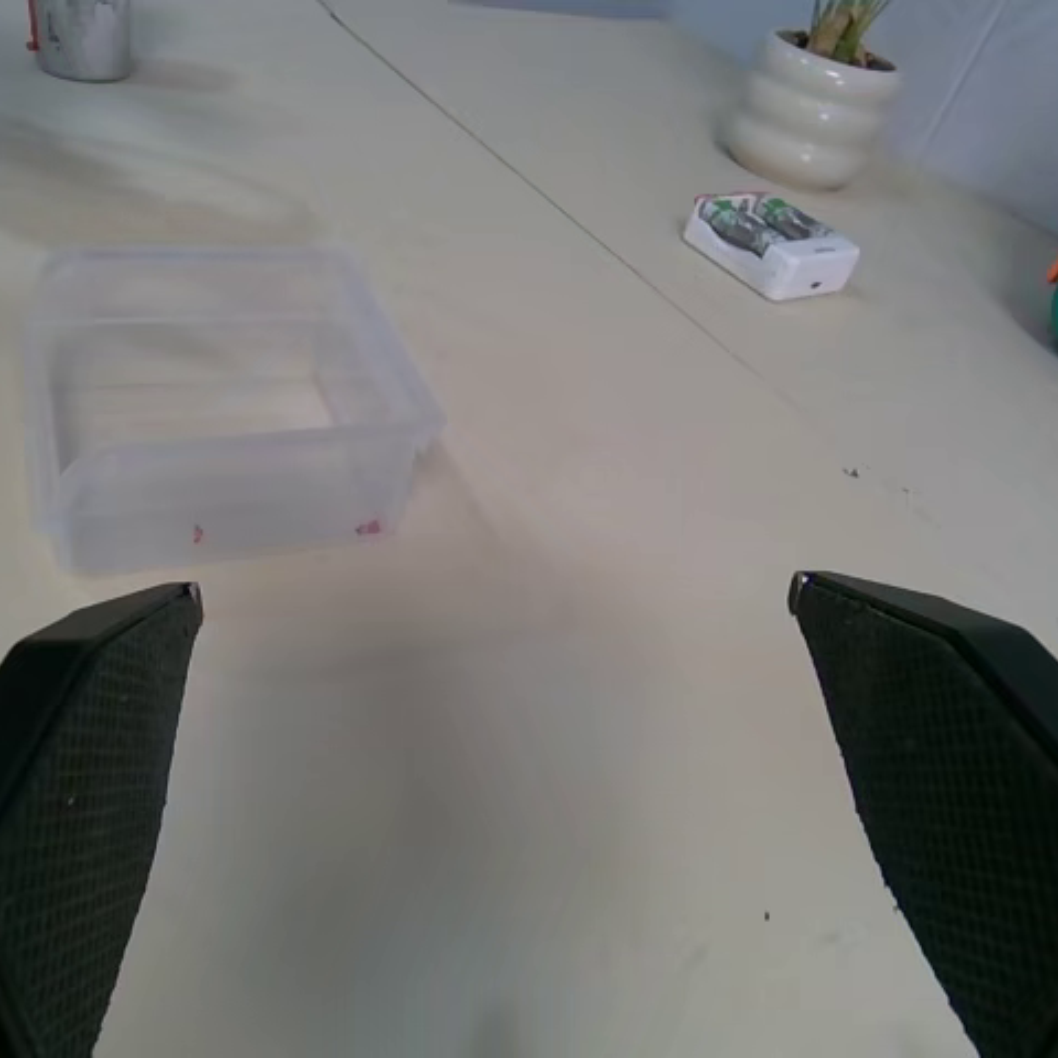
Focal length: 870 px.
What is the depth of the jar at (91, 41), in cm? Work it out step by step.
Physical size ≈ 5.7 cm
Edges: (27, 41), (131, 41)
Size in pixels = 131 − 27 = 104 px
Depth = focal length × physical size ÷ size in pixels = 870 × 5.7 ÷ 104 = 47.7 cm
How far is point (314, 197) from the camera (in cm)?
45.1
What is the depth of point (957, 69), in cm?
70.7
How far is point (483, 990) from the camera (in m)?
0.183
